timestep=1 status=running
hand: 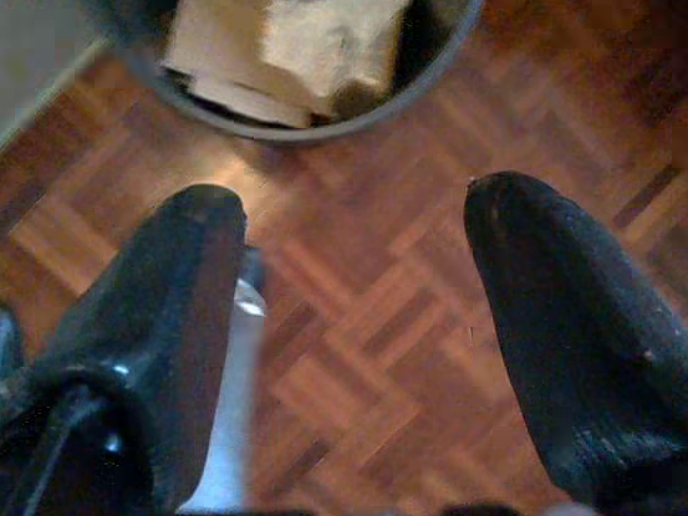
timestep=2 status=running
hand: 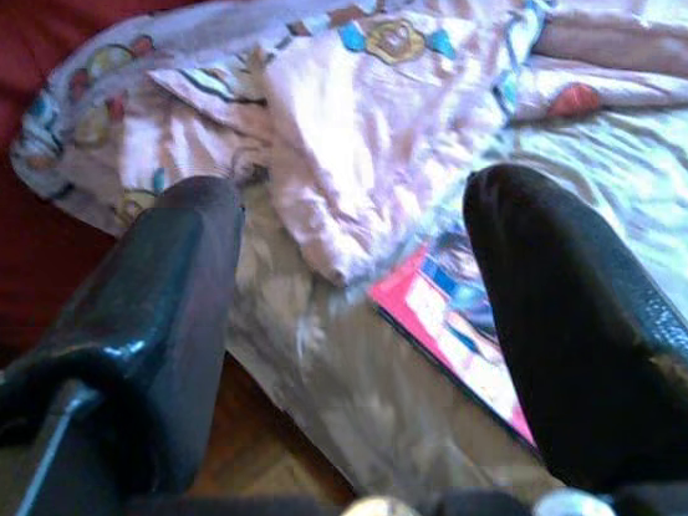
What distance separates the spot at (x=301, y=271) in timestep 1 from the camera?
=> Approx. 676 millimeters.
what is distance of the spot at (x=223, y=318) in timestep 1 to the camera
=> Approx. 82 millimeters.
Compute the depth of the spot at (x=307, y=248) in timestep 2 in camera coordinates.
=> Approx. 460 millimeters.
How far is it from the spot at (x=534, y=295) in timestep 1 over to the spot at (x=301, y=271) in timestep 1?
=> Approx. 609 millimeters.
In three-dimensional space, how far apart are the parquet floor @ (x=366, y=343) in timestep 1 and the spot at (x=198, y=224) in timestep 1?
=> Approx. 632 millimeters.
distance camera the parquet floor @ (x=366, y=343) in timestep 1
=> Approx. 691 millimeters.
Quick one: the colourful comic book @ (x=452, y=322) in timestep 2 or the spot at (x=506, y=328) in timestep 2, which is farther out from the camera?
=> The colourful comic book @ (x=452, y=322) in timestep 2.
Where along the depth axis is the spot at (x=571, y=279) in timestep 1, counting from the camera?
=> Approx. 65 millimeters.
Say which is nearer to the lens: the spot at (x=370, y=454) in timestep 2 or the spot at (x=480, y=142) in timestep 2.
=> The spot at (x=370, y=454) in timestep 2.
